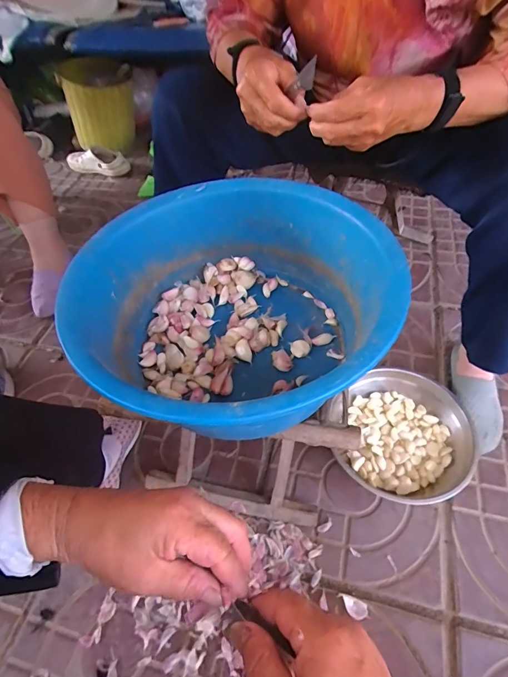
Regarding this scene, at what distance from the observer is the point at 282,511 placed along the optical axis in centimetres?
62.6

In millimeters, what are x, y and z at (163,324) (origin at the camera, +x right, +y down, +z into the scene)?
(-119, -18, 495)

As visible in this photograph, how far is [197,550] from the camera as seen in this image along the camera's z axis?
234mm

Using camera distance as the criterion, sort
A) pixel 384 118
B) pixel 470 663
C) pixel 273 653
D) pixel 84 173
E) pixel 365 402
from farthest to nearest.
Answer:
pixel 84 173 → pixel 365 402 → pixel 470 663 → pixel 384 118 → pixel 273 653

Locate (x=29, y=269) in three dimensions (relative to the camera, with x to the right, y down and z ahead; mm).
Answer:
(-606, -187, 1025)

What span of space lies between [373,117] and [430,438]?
53.7 centimetres

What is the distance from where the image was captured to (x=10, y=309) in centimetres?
95.8

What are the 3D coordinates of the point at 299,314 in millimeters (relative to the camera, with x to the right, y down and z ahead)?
(62, -33, 522)

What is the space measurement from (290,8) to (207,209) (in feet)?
1.280

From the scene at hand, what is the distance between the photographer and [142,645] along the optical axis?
1.785ft

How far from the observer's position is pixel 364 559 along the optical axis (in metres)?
0.603

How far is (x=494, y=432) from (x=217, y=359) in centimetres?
52.6

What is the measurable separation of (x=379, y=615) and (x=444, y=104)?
698mm

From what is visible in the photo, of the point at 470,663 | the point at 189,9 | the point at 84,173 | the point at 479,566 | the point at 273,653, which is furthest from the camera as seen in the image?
the point at 84,173

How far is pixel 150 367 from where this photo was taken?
0.475 m

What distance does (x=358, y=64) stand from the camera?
58.4 centimetres

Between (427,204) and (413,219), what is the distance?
0.081 m

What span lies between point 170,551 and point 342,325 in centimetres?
35.1

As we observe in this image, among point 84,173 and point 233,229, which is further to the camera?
point 84,173

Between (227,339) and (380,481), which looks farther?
(380,481)

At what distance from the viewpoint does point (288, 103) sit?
47.0cm

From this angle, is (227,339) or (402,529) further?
(402,529)

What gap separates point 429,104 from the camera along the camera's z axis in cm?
46.1
